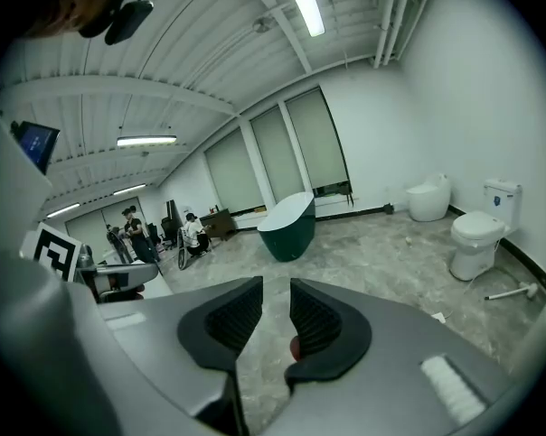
Query: Which one is closer up, the spot at (384, 284) or the spot at (210, 174)?
Result: The spot at (384, 284).
Query: How far off is the spot at (384, 284) from the spot at (210, 174)?
Result: Approximately 4.32m.
Query: What's the z-distance of the spot at (268, 161) from the camera?
Result: Approximately 2.88m.
Query: Is the camera more than 4m away from the spot at (210, 260)? Yes or no?
Result: No.
Query: From the camera's point of view, is the spot at (283, 237) more than 3m away? Yes or no?
Result: No.
